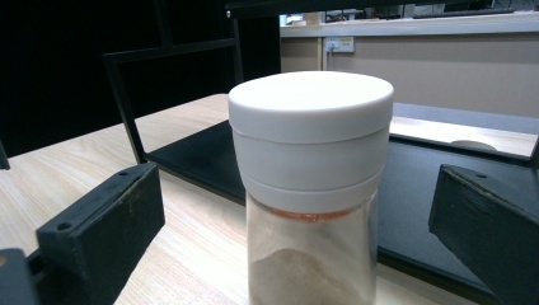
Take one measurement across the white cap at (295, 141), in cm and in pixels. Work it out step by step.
Real size: about 5.2 cm
Endpoints: (234, 141), (387, 141)
Apparent size = 387 - 234 = 153 px
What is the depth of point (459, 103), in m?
1.330
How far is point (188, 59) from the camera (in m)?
1.539
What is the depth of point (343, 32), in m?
1.496
